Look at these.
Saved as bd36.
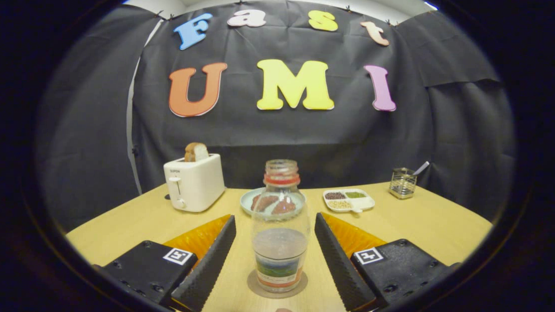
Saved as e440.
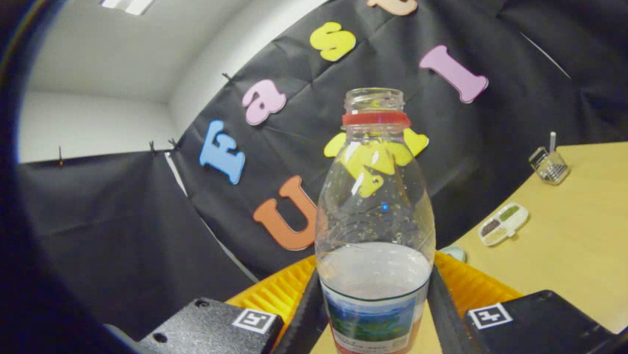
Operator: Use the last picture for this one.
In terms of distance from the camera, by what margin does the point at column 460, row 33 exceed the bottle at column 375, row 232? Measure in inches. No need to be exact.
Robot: 26 inches, approximately.
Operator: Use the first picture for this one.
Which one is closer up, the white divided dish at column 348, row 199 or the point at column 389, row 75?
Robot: Pretty sure it's the white divided dish at column 348, row 199.
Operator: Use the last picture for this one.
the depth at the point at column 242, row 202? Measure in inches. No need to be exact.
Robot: 46 inches.
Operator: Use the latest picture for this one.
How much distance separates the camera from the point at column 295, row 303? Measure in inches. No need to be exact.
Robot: About 4 inches from the camera.
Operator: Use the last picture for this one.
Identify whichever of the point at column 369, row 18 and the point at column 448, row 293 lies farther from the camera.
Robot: The point at column 369, row 18 is further away.
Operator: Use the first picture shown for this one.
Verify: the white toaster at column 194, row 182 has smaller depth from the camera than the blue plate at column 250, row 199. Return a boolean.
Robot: true
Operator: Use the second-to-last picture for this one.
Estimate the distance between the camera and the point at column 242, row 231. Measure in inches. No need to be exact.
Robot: Looks like 12 inches.
